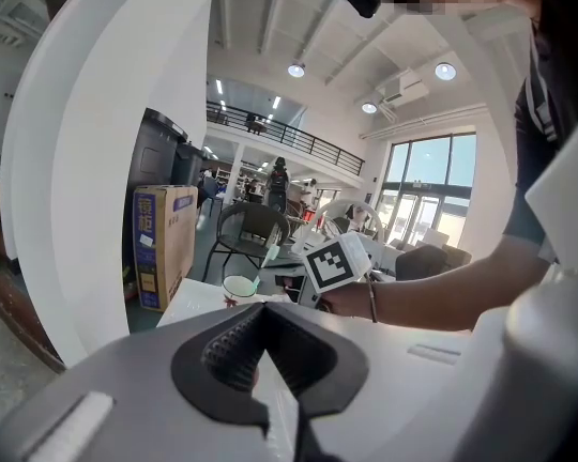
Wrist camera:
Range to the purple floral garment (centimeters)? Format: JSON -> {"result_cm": null}
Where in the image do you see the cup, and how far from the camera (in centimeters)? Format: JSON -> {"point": [239, 289], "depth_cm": 33.4}
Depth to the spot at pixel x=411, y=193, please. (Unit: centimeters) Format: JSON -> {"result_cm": 490.8}
